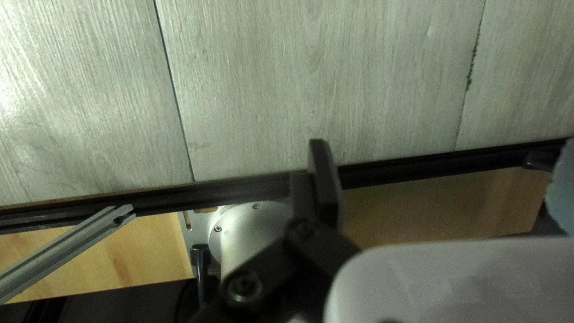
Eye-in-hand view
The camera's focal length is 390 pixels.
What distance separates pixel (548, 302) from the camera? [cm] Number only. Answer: 7.2
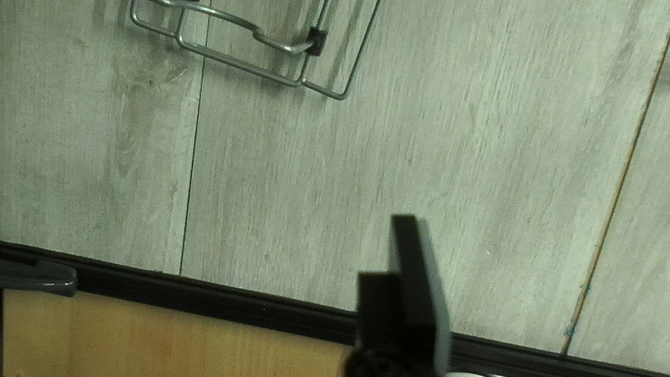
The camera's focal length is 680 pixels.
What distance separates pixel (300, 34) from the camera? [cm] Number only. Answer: 47.8
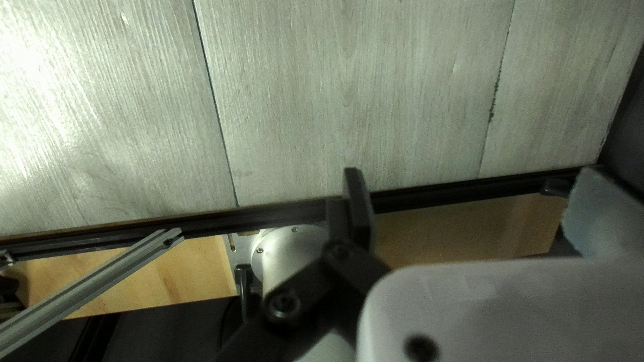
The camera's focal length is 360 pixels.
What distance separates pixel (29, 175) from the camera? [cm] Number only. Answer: 38.8
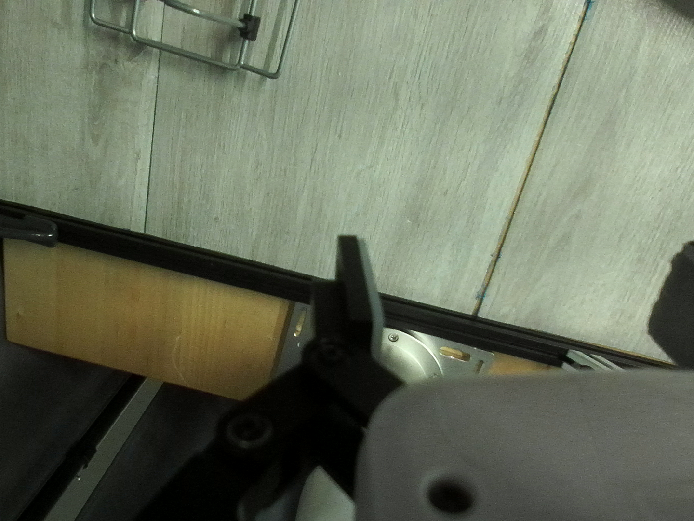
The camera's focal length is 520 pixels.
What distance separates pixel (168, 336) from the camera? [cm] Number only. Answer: 50.7
